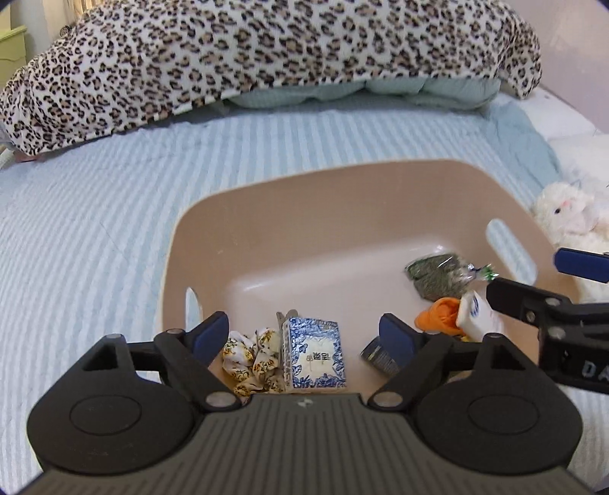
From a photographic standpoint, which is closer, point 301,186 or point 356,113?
point 301,186

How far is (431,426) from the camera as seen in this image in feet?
0.157

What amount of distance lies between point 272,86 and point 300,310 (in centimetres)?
43.0

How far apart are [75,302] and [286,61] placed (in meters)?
0.511

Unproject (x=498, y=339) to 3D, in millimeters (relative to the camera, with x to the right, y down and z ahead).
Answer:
(70, 33, 82)

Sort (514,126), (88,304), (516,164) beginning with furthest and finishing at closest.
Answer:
(514,126) > (516,164) > (88,304)

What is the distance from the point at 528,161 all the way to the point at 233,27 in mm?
646

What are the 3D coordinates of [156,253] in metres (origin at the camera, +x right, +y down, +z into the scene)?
(-0.178, 0.004, 0.305)

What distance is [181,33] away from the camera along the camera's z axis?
365mm

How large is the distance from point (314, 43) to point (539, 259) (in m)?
0.486

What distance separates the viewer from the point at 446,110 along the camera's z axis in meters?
0.574

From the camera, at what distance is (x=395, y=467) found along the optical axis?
1.54 inches

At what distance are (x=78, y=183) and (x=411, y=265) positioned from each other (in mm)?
567

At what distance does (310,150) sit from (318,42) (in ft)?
0.720

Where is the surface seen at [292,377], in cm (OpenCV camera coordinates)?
(-1.1, 9.8, 20.3)

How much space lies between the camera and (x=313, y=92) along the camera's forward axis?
0.528 m

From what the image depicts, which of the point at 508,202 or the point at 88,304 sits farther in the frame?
the point at 88,304

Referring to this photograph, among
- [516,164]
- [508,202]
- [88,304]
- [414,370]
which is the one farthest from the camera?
[516,164]

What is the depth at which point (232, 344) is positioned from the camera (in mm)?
232

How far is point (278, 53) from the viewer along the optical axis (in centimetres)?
42.7

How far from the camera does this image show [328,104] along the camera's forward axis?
21.93 inches

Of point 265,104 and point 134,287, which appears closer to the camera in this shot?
point 134,287

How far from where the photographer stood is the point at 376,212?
276 millimetres
